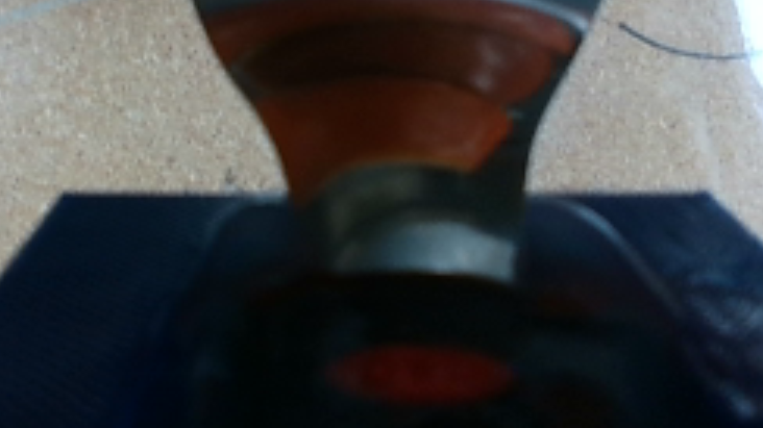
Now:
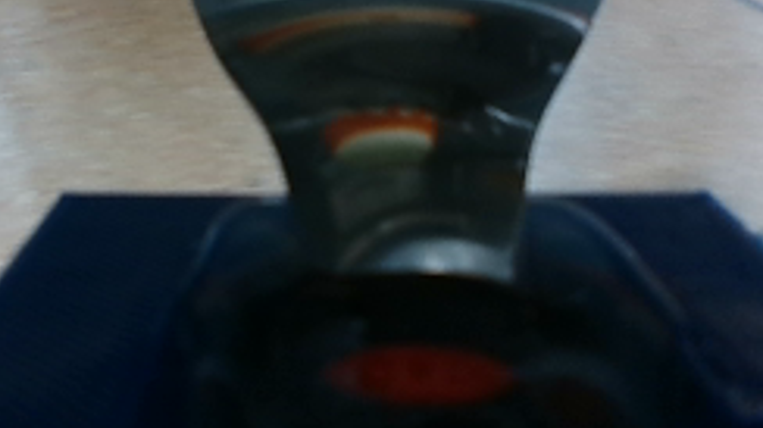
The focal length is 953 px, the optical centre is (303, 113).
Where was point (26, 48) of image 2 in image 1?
out of view
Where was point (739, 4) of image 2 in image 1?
[631, 39]
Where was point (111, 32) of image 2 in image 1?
[54, 62]
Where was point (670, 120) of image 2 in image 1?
[565, 141]
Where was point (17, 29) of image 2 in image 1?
out of view
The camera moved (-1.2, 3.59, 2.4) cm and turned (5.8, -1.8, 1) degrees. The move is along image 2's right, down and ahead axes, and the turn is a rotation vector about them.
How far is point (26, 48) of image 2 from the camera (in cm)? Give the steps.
Match in image 1: out of view, so can't triangulate
Estimated depth ≈ 25.3 cm
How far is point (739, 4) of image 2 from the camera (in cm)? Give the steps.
Match in image 1: (631, 39)
Lens distortion: small
Without the rotation = (631, 39) rotated by (-5.8, 1.8, -1) degrees = (663, 129)
Parallax in y = 129 - 4 = 125 px
Pixels from centre = 129 - 113 = 16 px
Depth = (focal length × move down - pixels from centre × move ahead) / parallax = (953 × 3.59 - 16 × 2.4) / 125 = (3421.27 - 38.4) / 125 = 3382.87 / 125 = 27.1 cm
